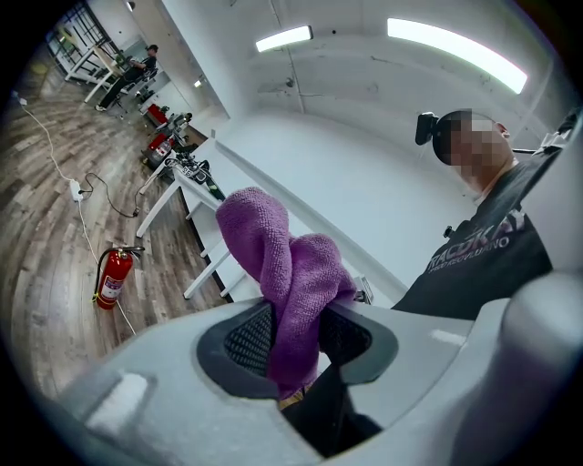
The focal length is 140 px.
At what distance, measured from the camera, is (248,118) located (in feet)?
8.910

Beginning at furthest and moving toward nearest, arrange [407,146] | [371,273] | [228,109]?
[228,109], [407,146], [371,273]

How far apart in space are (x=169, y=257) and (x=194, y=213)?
1.197m

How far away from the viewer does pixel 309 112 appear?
216.4 cm

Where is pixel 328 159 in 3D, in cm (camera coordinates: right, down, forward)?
(44.0, -92.8, 165.0)

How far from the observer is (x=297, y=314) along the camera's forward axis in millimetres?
77

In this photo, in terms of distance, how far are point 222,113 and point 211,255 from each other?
15.012 ft

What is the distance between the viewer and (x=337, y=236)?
4.506ft

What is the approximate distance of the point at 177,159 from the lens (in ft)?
3.411

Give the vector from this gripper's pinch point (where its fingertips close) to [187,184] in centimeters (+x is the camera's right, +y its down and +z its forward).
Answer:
(-93.2, -45.7, 87.2)

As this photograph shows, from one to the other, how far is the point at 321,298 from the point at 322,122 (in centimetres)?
276.8

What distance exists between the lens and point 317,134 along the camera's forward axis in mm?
1898

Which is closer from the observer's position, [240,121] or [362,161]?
[362,161]

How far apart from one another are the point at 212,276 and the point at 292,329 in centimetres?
187.1

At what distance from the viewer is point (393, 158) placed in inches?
56.59

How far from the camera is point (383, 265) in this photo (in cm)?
107.2

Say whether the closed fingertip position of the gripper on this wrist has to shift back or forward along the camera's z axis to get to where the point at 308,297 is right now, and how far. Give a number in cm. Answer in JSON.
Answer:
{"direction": "back", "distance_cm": 3.0}

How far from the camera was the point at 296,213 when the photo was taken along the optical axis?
1.599m

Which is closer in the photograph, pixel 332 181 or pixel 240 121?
pixel 332 181

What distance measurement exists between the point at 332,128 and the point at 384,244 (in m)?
1.939

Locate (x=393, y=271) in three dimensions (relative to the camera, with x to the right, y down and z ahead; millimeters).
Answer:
(857, 355, 1028)

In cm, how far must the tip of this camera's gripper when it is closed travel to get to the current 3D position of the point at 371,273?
132.1

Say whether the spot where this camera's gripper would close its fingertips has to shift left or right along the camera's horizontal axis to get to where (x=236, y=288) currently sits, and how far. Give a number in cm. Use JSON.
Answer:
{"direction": "left", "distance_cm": 66.0}

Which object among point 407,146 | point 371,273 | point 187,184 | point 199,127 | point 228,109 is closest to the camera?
point 187,184

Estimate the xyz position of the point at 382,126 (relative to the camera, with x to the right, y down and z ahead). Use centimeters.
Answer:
(122.3, -145.7, 146.1)

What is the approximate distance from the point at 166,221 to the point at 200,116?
5.659 metres
